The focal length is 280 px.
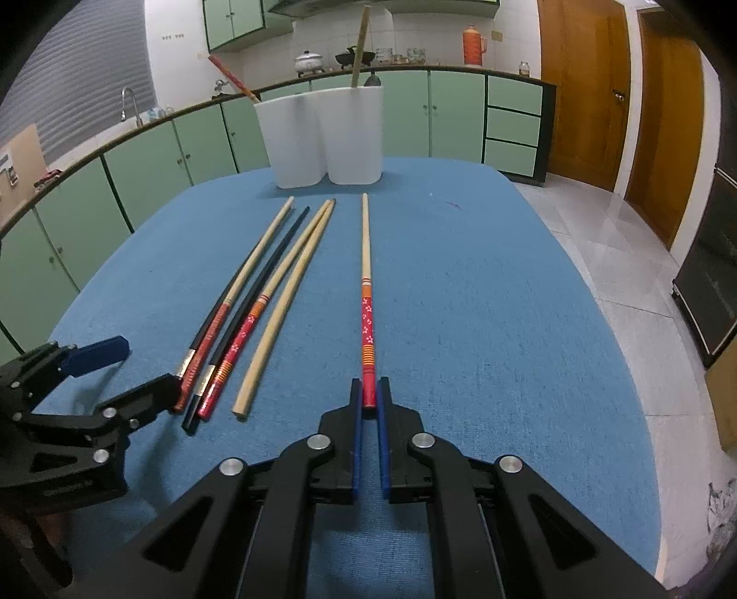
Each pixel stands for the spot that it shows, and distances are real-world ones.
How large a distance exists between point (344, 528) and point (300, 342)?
100 mm

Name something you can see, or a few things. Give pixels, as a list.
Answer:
- tiled floor [621, 240]

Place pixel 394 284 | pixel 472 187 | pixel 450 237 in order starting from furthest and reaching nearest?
pixel 472 187 > pixel 450 237 > pixel 394 284

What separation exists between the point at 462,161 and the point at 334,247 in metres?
0.304

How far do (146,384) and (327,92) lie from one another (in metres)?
0.305

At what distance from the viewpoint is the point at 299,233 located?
24.4 centimetres

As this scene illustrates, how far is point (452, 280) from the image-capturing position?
0.594 ft

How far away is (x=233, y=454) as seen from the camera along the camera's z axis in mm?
109

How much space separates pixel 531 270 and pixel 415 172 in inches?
9.03

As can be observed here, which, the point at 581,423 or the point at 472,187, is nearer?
the point at 581,423

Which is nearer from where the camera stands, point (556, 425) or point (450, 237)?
point (556, 425)

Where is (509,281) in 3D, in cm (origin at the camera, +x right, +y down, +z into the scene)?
(9.6, -2.3, 17.7)

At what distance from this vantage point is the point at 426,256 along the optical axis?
0.201 meters

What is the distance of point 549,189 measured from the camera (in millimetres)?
1584

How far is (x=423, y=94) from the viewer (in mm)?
1403

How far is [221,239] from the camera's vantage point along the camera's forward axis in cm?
25.7

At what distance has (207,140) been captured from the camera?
1337 mm

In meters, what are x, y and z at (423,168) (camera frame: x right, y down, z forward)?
(0.075, -0.202, 0.351)
